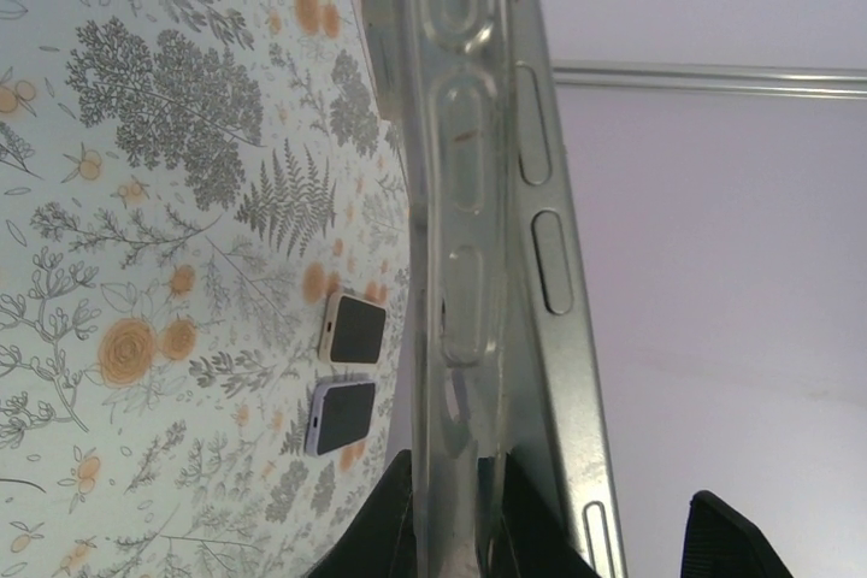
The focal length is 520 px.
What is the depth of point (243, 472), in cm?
43.1
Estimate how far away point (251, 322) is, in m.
0.413
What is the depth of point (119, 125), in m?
0.276
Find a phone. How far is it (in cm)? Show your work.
Location: (342, 400)
Opposite edges: (335, 449), (346, 381)
Size in the image = √((346 − 335)² + (449 − 381)²) = 69 px
Actual size ≈ 7.4 cm
Distance from the camera = focal length × actual size ÷ size in the image = 520 × 7.4 ÷ 69 = 55.8 cm
